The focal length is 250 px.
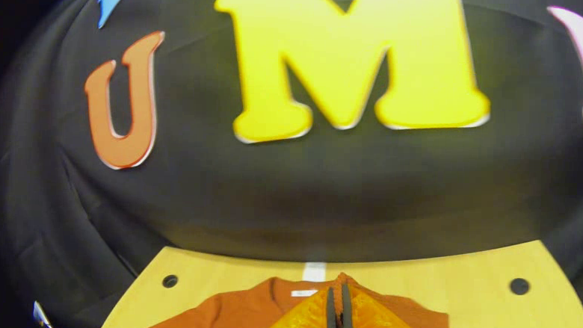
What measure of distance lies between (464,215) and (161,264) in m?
0.818

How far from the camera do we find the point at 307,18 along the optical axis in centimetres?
26.7

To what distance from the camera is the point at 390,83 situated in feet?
0.886

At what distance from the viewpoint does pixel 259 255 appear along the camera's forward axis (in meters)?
0.546

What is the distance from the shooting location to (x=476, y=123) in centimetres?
25.3

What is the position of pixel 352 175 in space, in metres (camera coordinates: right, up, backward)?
(0.088, -0.018, -0.339)

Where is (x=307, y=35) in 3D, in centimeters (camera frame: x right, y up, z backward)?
(1.2, 19.4, -27.7)

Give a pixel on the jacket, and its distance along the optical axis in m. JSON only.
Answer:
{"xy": [233, 315], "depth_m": 0.408}

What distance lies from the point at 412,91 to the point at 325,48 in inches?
5.05

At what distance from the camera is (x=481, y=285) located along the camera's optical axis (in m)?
0.315

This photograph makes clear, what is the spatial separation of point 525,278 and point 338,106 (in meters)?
0.564

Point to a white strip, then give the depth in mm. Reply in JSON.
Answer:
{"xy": [313, 270], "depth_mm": 504}

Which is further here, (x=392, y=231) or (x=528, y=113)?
(x=392, y=231)

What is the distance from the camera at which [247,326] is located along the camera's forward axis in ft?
1.213

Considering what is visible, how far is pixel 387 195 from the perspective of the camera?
34.4 cm

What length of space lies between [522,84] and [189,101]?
0.526 meters

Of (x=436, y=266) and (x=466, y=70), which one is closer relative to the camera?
(x=466, y=70)

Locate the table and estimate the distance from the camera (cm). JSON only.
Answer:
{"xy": [495, 326], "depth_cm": 20.8}

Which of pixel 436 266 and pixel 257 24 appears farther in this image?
pixel 436 266

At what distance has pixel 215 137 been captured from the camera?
0.379 metres
